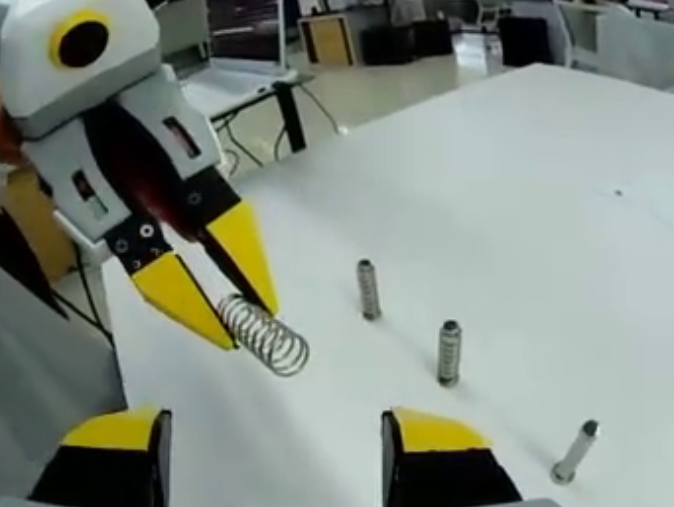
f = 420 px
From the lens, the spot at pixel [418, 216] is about 48.6 cm away.
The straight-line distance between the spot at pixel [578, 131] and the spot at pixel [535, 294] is 43.3 cm.
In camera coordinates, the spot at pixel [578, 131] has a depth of 61.4 cm.
